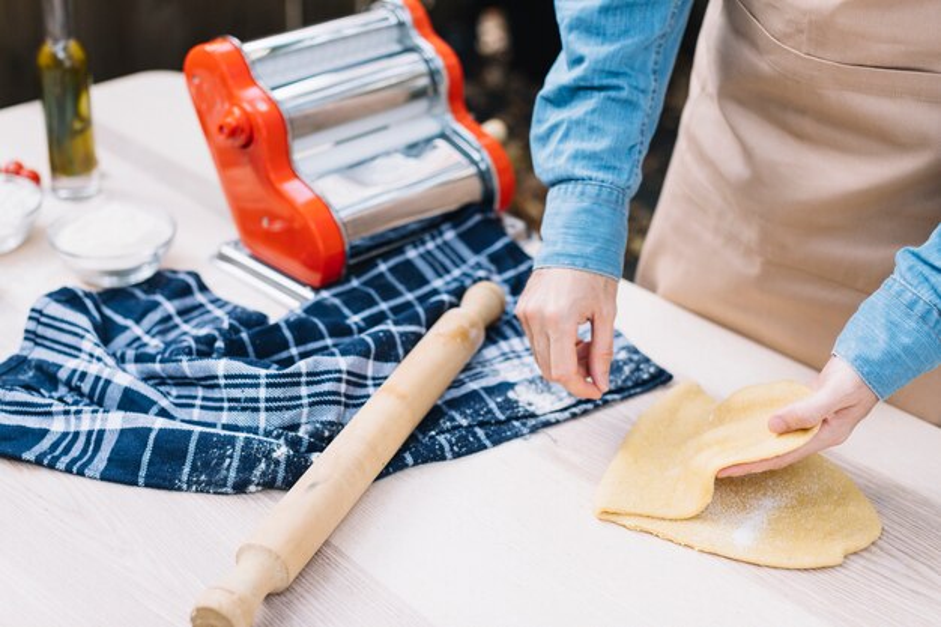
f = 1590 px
In terms of distance to the camera, between the small white bowl located at (113, 242) and the rolled dough located at (738, 504) the larger belongs to the small white bowl.
In terms of distance to the camera, between the surface at (167, 269) and the surface at (119, 143) the larger belongs to the surface at (119, 143).
In this image, the depth of the surface at (648, 57) is roughly 1.43 metres.
The rolled dough located at (738, 504) lies at a distance from the small white bowl located at (113, 242) of about 0.67 metres.
Measured point to point, the surface at (167, 269) and the surface at (3, 439) are 0.33 metres apart.
In camera coordinates, the surface at (3, 439) has a depth of 1.34 metres.
